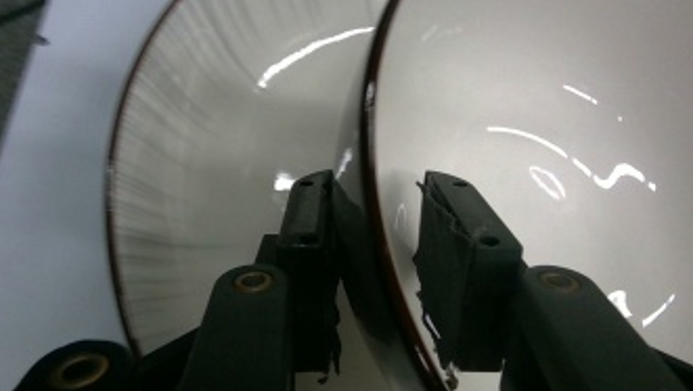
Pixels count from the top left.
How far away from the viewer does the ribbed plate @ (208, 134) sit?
Maybe 0.113 m.

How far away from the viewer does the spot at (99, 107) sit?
Maybe 0.120 m.

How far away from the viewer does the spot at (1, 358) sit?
Maybe 0.096 m.

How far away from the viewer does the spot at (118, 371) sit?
Maybe 0.055 m.

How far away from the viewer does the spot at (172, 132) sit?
Maybe 0.101 m.

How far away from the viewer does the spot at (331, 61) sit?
Maybe 0.139 m.

